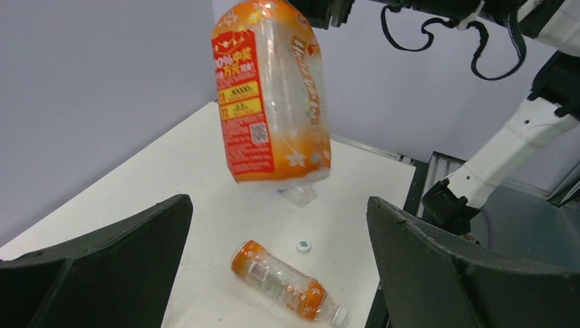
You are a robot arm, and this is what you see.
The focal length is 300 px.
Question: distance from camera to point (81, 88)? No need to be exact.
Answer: 64 centimeters

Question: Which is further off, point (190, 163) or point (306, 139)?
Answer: point (190, 163)

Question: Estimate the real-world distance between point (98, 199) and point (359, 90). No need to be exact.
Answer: 73 centimeters

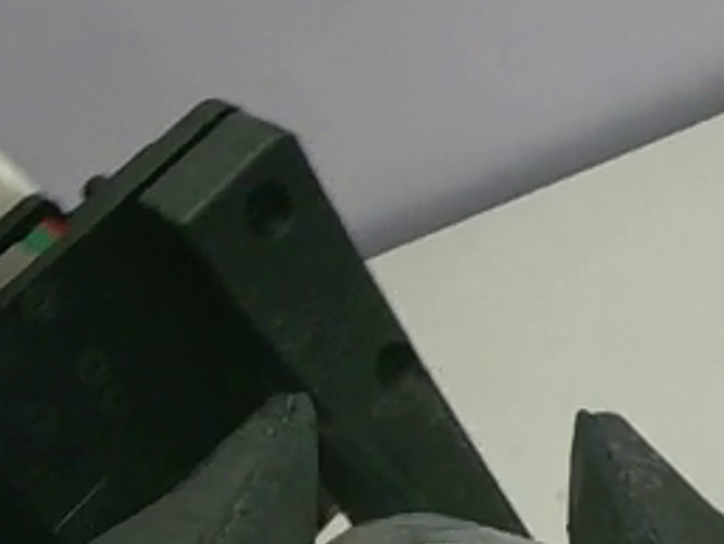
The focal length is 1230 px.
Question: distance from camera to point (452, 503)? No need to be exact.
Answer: 19 centimeters

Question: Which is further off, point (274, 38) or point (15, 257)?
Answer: point (274, 38)

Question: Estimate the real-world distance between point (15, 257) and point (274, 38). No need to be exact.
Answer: 55 centimeters

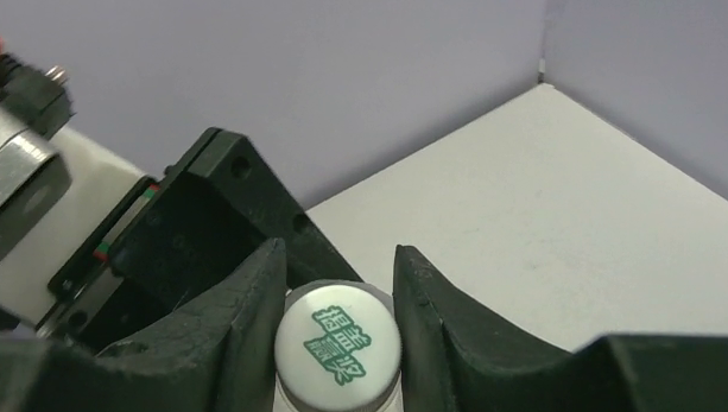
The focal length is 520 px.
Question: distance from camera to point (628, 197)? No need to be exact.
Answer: 76 centimeters

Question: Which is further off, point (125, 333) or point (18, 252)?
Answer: point (125, 333)

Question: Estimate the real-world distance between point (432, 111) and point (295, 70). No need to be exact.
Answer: 28 centimeters

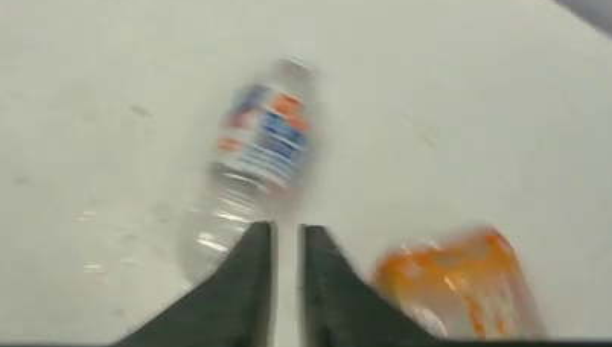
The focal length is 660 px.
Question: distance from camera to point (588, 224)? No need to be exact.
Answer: 56 centimeters

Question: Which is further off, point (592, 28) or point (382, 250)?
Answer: point (592, 28)

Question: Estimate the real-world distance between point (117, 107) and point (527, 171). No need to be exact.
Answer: 36 centimeters

